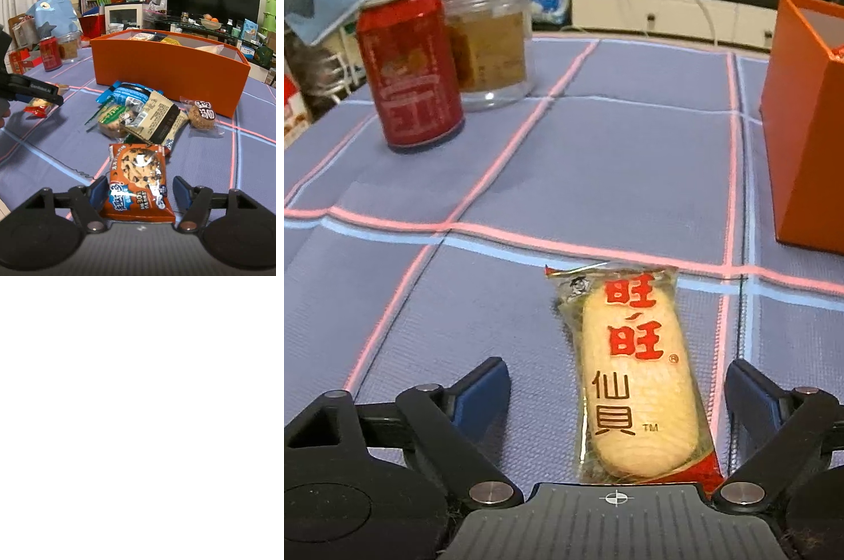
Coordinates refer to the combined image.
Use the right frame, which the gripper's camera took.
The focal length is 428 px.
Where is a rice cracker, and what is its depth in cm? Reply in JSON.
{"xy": [636, 374], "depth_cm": 13.9}
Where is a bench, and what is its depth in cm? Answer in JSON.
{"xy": [585, 156], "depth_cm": 26.5}
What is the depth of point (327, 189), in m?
0.247
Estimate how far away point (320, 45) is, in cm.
85.1
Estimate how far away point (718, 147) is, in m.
0.277
